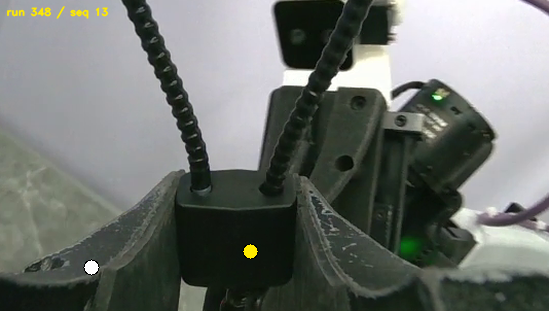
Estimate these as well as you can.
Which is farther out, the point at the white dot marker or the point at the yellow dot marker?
point at the yellow dot marker
